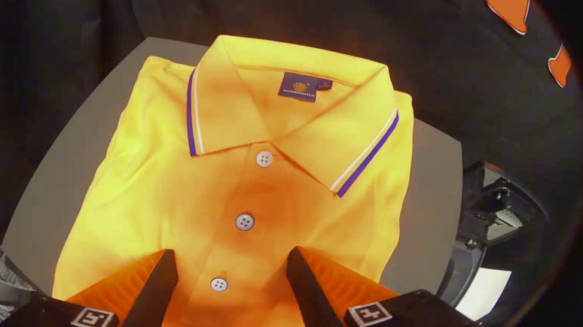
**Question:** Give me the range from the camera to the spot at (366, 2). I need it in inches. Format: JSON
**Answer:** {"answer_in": 16.2}

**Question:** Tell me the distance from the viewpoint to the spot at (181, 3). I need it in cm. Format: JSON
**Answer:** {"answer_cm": 47.6}

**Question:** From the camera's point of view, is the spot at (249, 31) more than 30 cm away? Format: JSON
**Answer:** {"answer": true}

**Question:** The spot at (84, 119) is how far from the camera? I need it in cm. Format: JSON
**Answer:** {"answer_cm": 18.8}

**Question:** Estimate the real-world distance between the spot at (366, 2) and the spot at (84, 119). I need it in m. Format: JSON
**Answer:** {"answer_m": 0.593}

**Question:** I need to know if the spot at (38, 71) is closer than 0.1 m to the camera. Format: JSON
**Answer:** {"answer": false}

